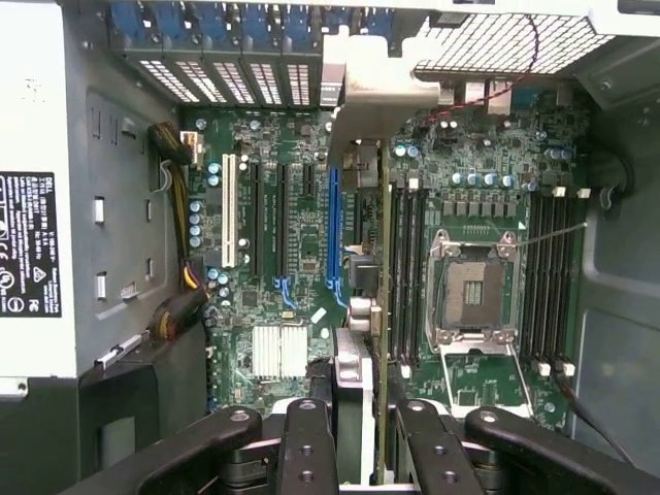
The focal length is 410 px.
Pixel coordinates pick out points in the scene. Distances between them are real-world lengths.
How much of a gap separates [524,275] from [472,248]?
2.01 inches

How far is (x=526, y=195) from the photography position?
32.8cm

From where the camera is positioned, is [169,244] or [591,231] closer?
[169,244]

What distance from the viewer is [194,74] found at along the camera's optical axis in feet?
0.79

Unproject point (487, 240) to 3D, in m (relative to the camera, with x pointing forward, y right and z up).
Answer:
(0.331, 0.129, 0.010)

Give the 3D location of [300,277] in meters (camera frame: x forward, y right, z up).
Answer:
(0.327, -0.023, -0.020)

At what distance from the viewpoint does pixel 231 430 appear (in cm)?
9.3

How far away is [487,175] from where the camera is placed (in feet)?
1.04

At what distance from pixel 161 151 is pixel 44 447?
169 millimetres

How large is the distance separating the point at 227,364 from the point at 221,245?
0.10m

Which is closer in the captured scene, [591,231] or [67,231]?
[67,231]

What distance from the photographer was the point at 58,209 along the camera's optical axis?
17.6 centimetres

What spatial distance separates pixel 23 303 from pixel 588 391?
388mm

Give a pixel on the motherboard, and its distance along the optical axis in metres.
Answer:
(304, 242), 0.325 metres

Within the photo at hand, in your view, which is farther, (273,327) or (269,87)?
(273,327)

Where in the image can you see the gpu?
(371, 299)

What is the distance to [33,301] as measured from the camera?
17.9 centimetres

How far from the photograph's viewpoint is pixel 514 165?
0.33m

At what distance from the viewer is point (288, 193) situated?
1.053ft
